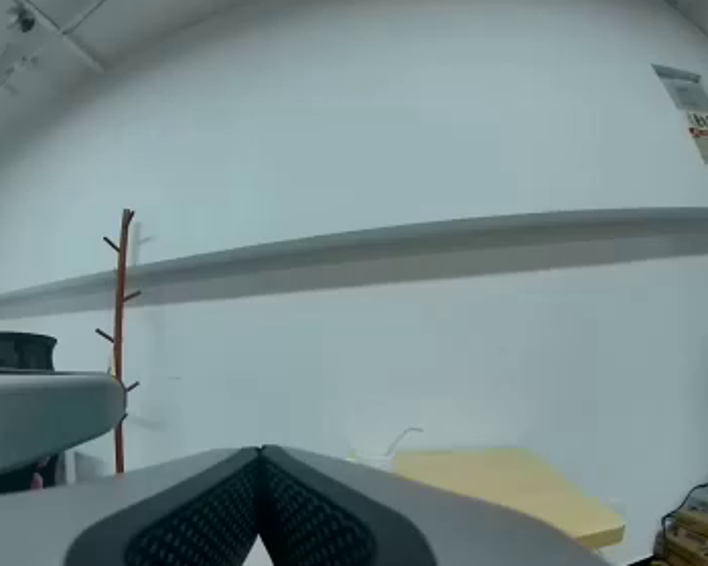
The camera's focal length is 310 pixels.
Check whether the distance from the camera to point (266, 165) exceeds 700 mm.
yes
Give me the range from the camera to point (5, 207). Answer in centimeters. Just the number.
128.7
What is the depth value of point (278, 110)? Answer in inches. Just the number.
45.8
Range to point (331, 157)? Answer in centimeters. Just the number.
108.6
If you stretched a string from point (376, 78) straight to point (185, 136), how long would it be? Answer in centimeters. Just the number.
86.9
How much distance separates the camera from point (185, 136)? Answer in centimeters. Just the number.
118.5
